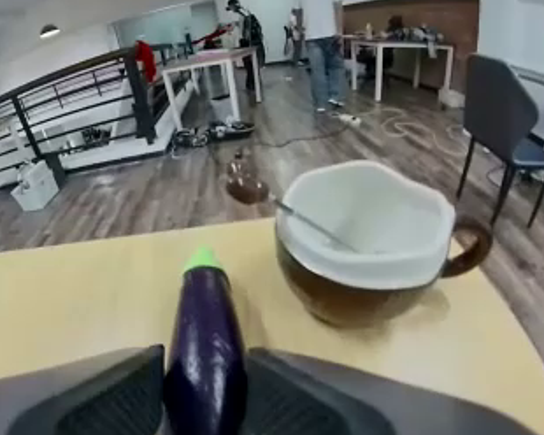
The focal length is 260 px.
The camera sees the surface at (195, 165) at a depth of 2.07 metres.
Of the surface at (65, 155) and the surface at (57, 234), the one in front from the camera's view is the surface at (57, 234).
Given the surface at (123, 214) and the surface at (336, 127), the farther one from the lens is the surface at (336, 127).
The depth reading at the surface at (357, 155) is 2.11 metres.
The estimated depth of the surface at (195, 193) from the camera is 1.73 metres.
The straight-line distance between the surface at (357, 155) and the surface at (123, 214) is 1.81 metres.
